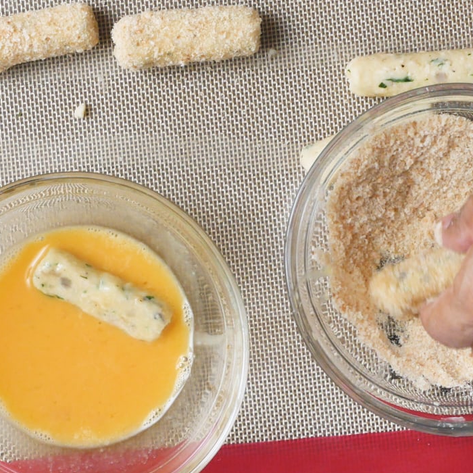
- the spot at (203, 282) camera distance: 42.6 cm
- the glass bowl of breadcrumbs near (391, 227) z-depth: 42.1 cm
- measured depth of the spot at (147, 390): 41.4 cm
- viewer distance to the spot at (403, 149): 41.3 cm
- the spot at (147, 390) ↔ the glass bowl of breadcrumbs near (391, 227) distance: 12.2 cm
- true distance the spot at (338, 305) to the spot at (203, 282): 5.7 cm
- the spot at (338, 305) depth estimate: 41.8 cm
